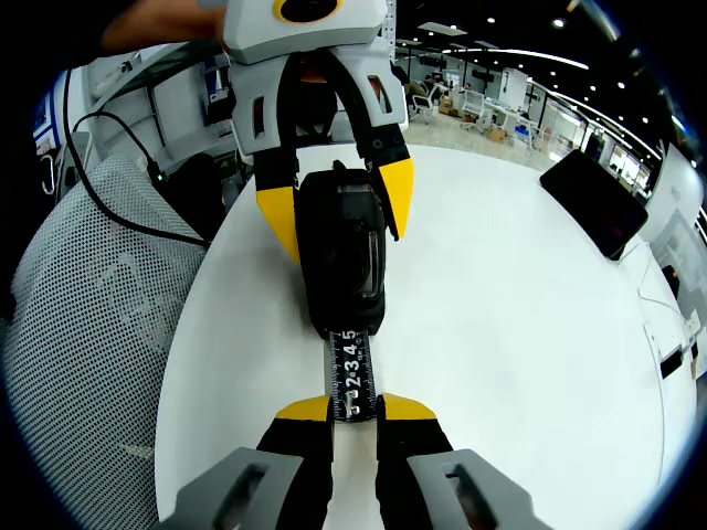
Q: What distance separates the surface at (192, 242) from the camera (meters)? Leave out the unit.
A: 0.211
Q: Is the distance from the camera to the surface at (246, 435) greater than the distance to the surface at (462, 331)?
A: No
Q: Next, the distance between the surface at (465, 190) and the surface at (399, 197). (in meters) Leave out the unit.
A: 0.193
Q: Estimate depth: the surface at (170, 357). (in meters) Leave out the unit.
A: 0.131
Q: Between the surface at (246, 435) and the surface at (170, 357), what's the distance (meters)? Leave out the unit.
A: 0.089
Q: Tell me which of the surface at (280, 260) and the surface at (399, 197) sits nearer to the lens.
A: surface at (399, 197)
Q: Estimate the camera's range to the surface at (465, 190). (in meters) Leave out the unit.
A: 0.259
